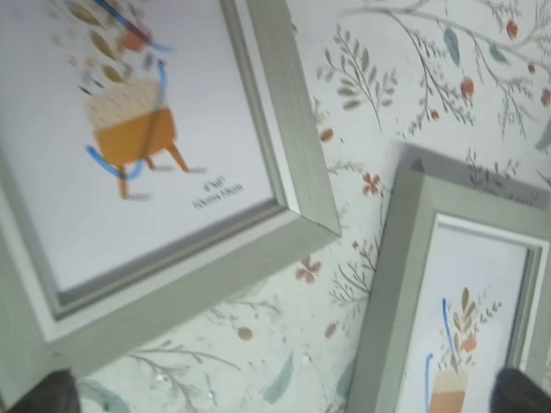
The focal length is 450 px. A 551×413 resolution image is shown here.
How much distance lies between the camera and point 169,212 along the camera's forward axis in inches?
7.54

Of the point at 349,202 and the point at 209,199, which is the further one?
the point at 349,202

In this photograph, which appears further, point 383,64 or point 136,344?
point 383,64

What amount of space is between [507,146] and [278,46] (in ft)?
0.526

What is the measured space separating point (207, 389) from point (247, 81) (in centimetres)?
12.9

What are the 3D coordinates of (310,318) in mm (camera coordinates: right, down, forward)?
(17, 50, 231)

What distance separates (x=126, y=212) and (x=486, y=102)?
204 millimetres

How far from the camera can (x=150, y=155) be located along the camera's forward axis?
18.4 centimetres

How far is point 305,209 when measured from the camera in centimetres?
21.9

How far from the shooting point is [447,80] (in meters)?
0.241

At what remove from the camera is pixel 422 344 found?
10.37 inches

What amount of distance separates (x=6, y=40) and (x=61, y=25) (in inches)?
0.73

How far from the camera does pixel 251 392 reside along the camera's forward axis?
0.225 meters

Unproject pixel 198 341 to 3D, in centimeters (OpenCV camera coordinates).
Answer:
(-3.3, 5.3, 20.8)

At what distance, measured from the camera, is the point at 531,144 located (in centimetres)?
27.6

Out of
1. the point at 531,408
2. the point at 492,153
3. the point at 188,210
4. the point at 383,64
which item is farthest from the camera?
the point at 492,153

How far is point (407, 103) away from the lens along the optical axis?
9.16 inches

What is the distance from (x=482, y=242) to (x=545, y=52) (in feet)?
0.398

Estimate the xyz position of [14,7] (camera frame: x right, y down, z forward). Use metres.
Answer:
(-0.092, -0.066, 0.156)

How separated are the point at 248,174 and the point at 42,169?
0.263ft

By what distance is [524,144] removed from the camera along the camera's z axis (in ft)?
0.897

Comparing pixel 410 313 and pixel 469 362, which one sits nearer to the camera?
pixel 410 313

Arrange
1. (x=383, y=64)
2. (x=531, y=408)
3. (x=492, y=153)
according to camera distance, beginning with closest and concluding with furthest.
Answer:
(x=531, y=408) < (x=383, y=64) < (x=492, y=153)
